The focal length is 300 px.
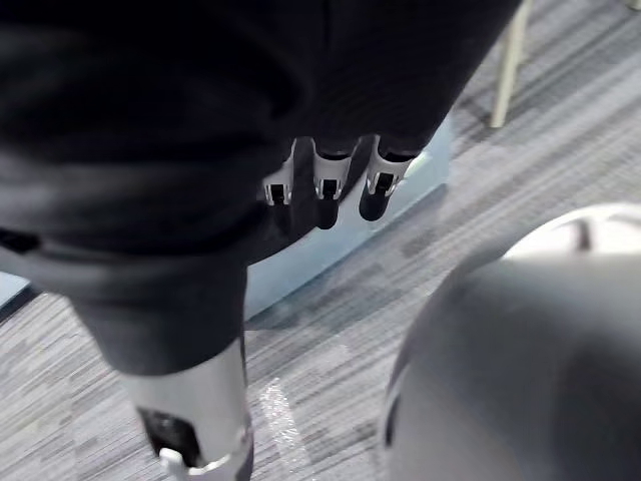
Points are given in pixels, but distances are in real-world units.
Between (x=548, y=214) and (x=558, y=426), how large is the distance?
47.2 centimetres

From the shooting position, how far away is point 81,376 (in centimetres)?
88.5

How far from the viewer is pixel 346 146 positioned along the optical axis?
0.423 ft

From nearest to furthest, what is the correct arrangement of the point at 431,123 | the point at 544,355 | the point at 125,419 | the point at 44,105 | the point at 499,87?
1. the point at 44,105
2. the point at 431,123
3. the point at 544,355
4. the point at 499,87
5. the point at 125,419

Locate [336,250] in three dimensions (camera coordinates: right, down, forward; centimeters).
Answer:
(4.5, -0.6, 59.6)

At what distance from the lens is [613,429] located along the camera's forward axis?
132 millimetres

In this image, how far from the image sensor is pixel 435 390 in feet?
0.575

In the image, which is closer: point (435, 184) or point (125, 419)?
point (435, 184)

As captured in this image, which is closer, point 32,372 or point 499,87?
point 499,87

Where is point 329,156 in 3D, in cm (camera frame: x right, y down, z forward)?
(0.8, -4.7, 14.7)

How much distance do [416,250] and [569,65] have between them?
44.3cm

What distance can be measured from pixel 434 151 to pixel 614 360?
1.342ft

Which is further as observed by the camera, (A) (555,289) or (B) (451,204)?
(B) (451,204)

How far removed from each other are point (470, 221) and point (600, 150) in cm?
22.7

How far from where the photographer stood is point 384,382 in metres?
0.531

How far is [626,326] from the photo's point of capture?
142 mm

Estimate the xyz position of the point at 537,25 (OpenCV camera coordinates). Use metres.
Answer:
(0.453, -0.460, 0.601)

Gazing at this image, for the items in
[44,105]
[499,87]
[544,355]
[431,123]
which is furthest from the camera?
[499,87]

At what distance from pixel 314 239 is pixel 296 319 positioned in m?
0.200

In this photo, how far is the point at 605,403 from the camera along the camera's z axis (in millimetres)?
136

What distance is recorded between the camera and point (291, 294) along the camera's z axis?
661 millimetres

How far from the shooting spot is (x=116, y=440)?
76.2 centimetres

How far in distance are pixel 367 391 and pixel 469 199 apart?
1.294 feet
